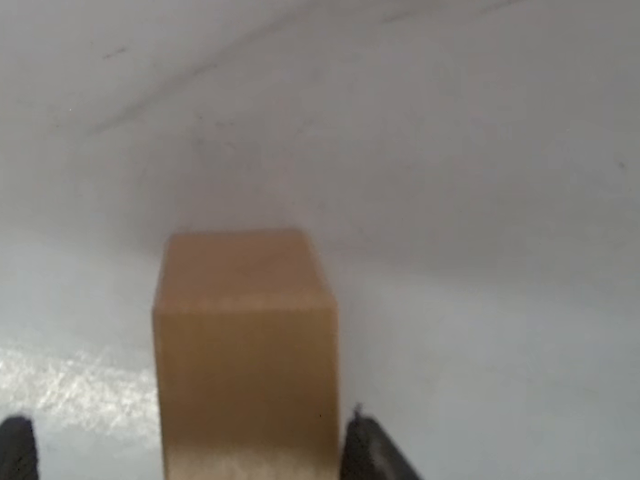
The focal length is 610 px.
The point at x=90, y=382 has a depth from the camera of 13 centimetres.
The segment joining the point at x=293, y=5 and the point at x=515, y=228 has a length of 6 centimetres.
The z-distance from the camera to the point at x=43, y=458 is 14 centimetres.
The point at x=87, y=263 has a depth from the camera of 12 centimetres.
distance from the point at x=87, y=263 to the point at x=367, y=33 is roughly 7 centimetres
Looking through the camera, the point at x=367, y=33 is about 12 centimetres away.
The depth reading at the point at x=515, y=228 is 13 centimetres.
